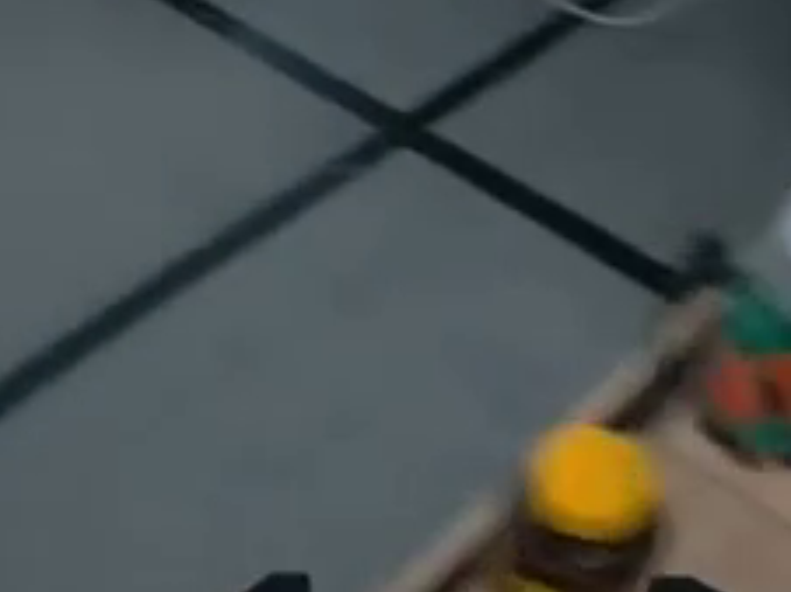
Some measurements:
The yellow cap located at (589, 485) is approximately 2.0in in width.
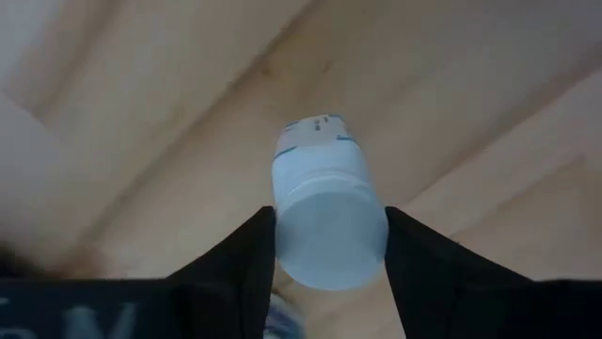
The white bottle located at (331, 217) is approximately 1.3in in width.
